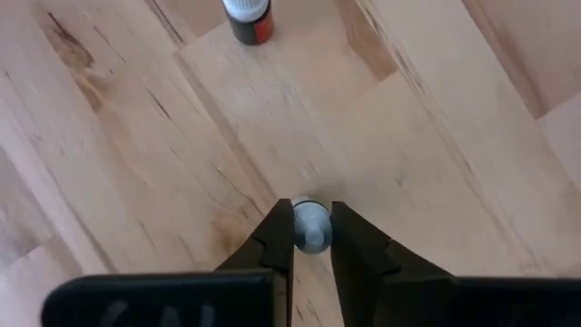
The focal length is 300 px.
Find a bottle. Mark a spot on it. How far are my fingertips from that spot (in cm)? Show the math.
Where the fingertips would meet: pixel (320, 217), depth ≈ 11.0 cm
Bottle: pixel (249, 14), depth ≈ 11.1 cm
Forward = object depth - fingertip depth = 11.1 - 11.0 = 0.1 cm
Right of the fingertips ≈ -2.7 cm
Down from the fingertips ≈ -7.7 cm
Total distance = √(forward² + right² + down²) = √(0.1² + (-2.7)² + (-7.7)²) = 8.2 cm
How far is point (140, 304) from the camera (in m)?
0.035
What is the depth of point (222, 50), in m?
0.139
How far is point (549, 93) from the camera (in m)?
0.144
